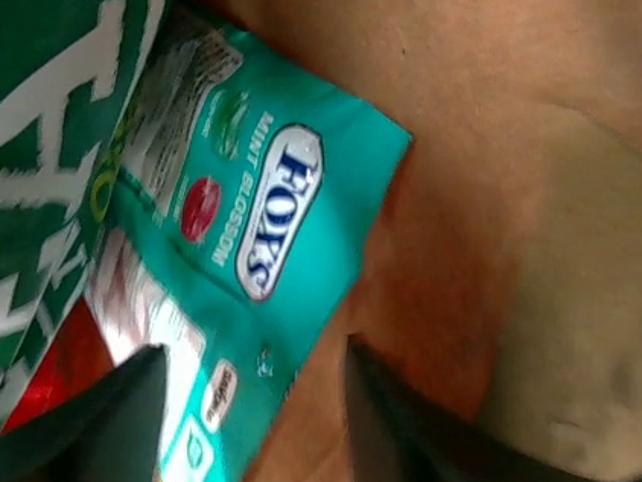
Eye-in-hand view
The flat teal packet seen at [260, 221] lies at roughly 15.8 cm from the camera.
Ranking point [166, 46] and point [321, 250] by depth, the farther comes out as point [166, 46].
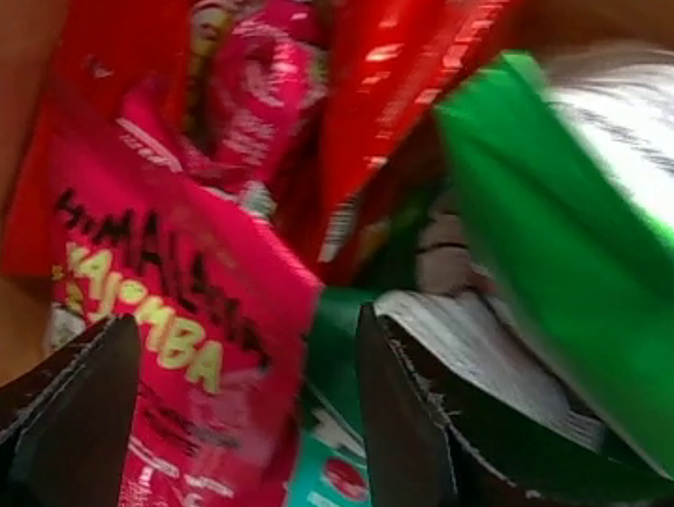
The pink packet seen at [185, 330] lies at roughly 16.6 cm from the camera.
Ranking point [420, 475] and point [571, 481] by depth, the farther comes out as point [420, 475].
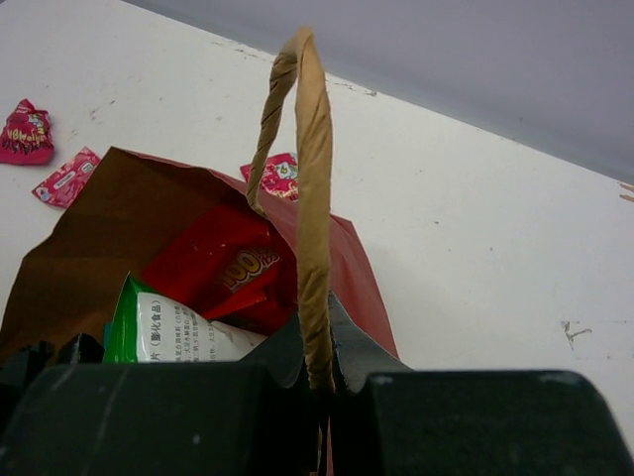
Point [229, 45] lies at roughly 64.2 cm from the camera.
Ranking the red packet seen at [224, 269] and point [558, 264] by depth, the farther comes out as point [558, 264].
